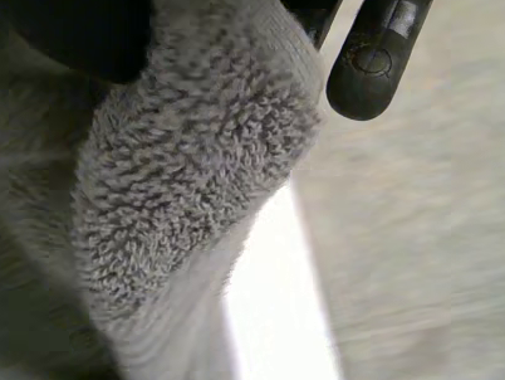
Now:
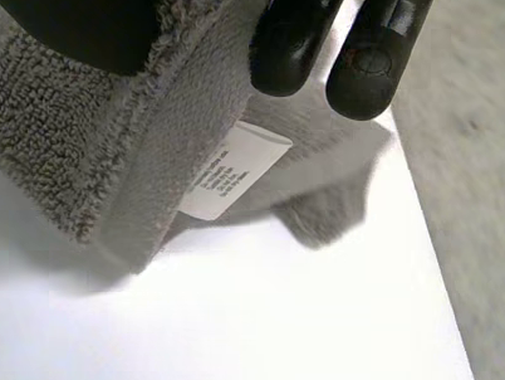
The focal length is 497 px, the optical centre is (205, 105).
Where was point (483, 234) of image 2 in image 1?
out of view
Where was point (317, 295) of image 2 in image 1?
out of view
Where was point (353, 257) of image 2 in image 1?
out of view
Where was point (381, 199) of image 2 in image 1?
out of view
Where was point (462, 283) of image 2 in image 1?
out of view
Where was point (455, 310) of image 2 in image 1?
out of view
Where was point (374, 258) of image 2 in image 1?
out of view
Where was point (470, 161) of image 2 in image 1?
out of view
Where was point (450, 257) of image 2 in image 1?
out of view
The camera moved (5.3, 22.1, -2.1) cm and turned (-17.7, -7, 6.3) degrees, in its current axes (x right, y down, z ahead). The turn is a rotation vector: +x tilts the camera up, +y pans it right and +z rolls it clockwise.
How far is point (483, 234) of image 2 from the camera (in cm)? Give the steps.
In image 1: out of view, so can't triangulate
Depth ≈ 49.8 cm
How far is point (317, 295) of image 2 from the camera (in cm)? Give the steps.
In image 1: out of view, so can't triangulate
Depth ≈ 30.4 cm
